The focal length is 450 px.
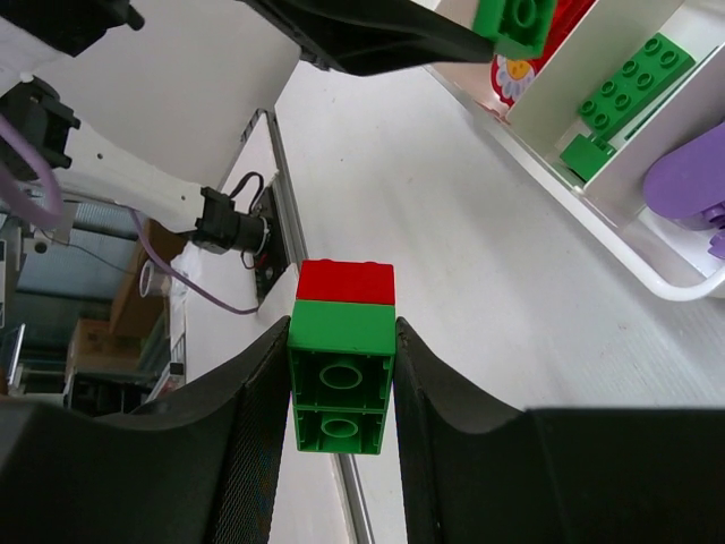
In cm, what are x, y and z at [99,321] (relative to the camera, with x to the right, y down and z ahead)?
(-281.5, 45.5, 469.6)

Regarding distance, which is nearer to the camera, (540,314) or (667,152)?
(667,152)

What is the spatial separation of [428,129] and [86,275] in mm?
4831

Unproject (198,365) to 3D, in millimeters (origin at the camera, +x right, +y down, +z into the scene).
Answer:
(-346, 183, 932)

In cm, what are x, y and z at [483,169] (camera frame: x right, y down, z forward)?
(10.8, -9.9, 40.0)

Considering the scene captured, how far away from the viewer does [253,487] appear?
0.09m

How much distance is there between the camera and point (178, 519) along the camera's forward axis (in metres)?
0.06

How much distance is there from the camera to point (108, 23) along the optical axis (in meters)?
0.25

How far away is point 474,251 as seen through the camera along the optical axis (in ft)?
1.28

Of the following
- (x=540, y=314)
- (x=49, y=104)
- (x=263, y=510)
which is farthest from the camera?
(x=49, y=104)

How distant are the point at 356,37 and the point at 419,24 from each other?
37mm

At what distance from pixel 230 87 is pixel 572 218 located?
2.492 feet

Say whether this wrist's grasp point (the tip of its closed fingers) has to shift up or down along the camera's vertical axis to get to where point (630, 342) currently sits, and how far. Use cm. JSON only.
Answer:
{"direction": "down", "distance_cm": 2.3}

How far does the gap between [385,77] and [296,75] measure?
308 millimetres

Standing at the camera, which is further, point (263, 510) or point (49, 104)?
point (49, 104)

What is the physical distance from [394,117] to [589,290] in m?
0.32

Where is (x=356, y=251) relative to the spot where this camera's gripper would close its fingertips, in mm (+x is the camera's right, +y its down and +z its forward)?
(-2, -50, 390)

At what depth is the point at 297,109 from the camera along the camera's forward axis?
0.77 metres

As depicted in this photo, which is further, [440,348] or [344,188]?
[344,188]

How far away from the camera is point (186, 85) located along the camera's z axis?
0.84 metres

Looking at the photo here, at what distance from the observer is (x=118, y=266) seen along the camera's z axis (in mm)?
4389

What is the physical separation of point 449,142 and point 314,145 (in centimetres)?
30.0

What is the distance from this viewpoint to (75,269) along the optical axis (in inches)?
169.02

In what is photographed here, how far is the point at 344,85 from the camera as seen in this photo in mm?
640

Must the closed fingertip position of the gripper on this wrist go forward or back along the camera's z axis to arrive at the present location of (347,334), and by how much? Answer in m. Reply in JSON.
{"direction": "back", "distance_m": 0.020}

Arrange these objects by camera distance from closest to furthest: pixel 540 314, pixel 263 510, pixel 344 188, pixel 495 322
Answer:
pixel 263 510
pixel 540 314
pixel 495 322
pixel 344 188

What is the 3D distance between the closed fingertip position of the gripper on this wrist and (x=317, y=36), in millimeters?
145
